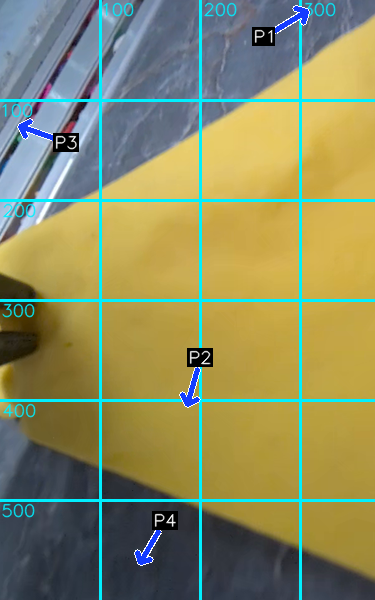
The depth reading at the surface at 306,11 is 12cm.
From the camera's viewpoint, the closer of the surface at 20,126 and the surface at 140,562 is the surface at 140,562.
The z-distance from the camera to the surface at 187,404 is 8cm.
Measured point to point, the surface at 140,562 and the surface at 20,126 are 18cm apart.
